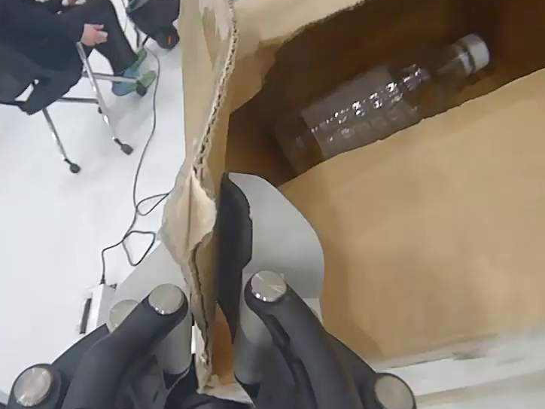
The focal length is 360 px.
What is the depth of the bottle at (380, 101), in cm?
30.0
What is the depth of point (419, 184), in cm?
15.3
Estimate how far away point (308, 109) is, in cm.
33.8
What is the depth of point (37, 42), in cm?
172.5
